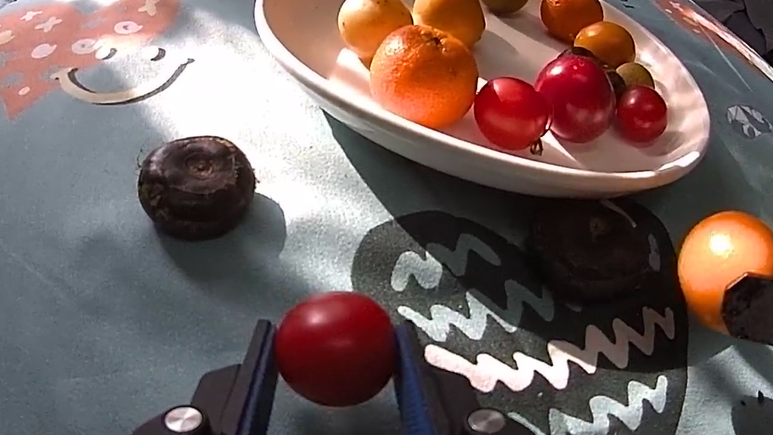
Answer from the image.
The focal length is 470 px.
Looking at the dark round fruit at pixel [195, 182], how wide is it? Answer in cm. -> 4.3cm
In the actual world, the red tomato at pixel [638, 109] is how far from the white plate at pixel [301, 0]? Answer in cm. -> 19.4cm
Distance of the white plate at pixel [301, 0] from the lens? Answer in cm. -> 25.1cm
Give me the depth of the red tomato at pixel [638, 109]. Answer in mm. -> 191mm
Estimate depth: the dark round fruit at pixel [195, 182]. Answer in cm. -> 15.9cm
